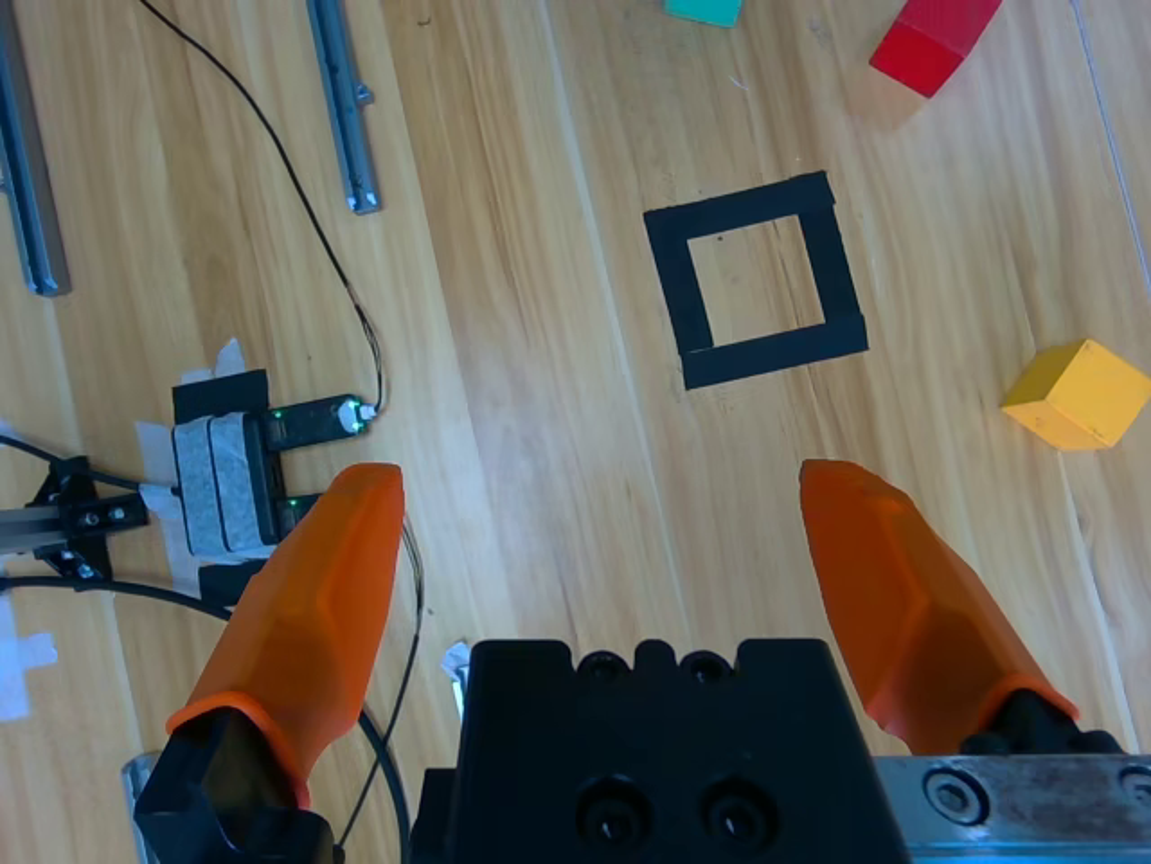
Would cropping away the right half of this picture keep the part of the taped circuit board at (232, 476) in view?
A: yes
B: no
A

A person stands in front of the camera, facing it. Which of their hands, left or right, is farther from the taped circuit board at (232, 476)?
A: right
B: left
B

